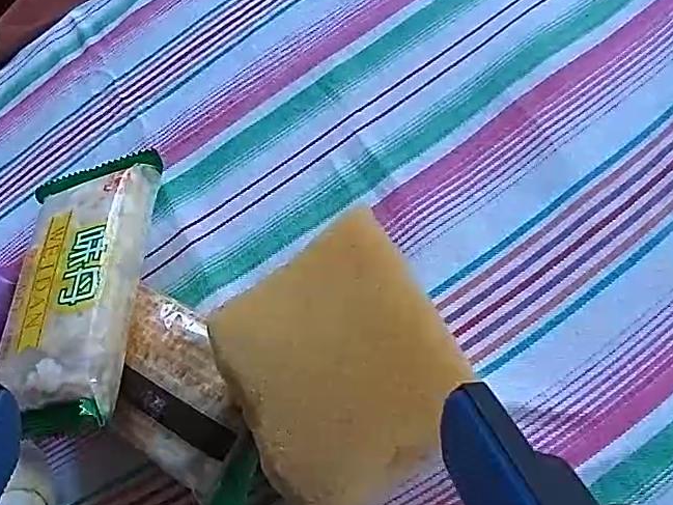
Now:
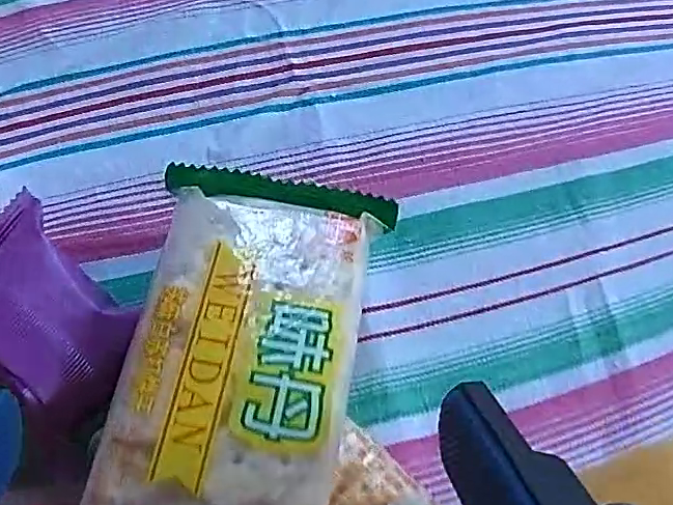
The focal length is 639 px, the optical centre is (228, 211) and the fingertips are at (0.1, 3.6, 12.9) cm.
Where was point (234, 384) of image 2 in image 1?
[55, 284]
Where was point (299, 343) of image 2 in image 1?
[88, 248]
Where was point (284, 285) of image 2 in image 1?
[83, 222]
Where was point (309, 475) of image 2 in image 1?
[93, 317]
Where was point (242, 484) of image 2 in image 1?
[60, 336]
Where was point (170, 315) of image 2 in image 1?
[30, 265]
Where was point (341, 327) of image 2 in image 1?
[114, 231]
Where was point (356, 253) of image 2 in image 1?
[124, 187]
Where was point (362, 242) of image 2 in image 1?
[132, 180]
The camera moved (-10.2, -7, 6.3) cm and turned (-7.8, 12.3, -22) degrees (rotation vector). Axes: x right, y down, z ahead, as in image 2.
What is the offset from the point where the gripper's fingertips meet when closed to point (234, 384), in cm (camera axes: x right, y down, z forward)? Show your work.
In image 1: (55, 284)
Lens distortion: small
With the camera's turn undone = (55, 284) rotated by (7.8, -12.3, 22) degrees = (-100, 97)
Shift in x = -100 - 234 = -334 px
Pixels from centre = -100 - 228 = -328 px
Depth = (focal length * move right - pixels from centre * move ahead) / shift = (639 * (-10.2) - (-328) * 6.3) / (-334) = (-6517.8 - (-2066.4)) / (-334) = -4451.4 / (-334) = 13.3 cm
Right of the camera = (x - centre x) * depth / focal length = (234 - 228) * 13.3 / 639 = 0.1 cm
Down from the camera = (y - centre y) * depth / focal length = (384 - 211) * 13.3 / 639 = 3.6 cm
Offset = (right, down, depth) - fingertips = (0.1, 3.6, 13.3) - (0.1, 3.6, 12.9) = (0.0, 0.0, 0.4) cm
Is that point where the fingertips would close? yes
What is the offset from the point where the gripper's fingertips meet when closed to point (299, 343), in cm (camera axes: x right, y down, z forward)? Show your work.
In image 1: (88, 248)
Lens distortion: small
With the camera's turn undone = (88, 248) rotated by (7.8, -12.3, 22) degrees = (-50, 75)
Shift in x = -50 - 299 = -349 px
Pixels from centre = -50 - 228 = -278 px
Depth = (focal length * move right - pixels from centre * move ahead) / shift = (639 * (-10.2) - (-278) * 6.3) / (-349) = (-6517.8 - (-1751.4)) / (-349) = -4766.4 / (-349) = 13.7 cm
Right of the camera = (x - centre x) * depth / focal length = (299 - 228) * 13.7 / 639 = 1.5 cm
Down from the camera = (y - centre y) * depth / focal length = (343 - 211) * 13.7 / 639 = 2.8 cm
Offset = (right, down, depth) - fingertips = (1.5, 2.8, 13.7) - (0.1, 3.6, 12.9) = (1.4, -0.8, 0.8) cm
Is that point where the fingertips would close? maybe
